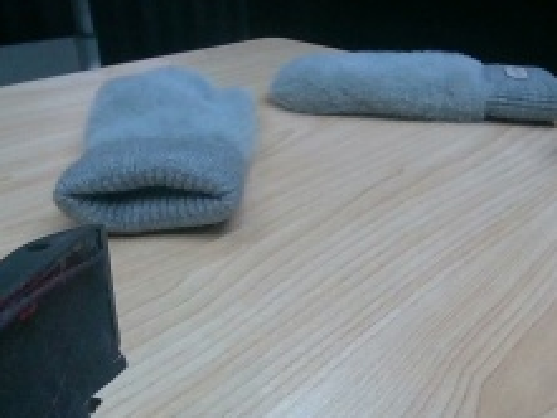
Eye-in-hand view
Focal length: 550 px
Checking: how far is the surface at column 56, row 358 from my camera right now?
~3.0 inches
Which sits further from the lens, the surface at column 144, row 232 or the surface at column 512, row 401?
the surface at column 144, row 232
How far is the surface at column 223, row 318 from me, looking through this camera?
~8.1 inches
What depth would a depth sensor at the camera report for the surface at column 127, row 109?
~12.6 inches
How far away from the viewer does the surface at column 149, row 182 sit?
~9.7 inches
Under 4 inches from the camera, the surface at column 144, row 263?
no
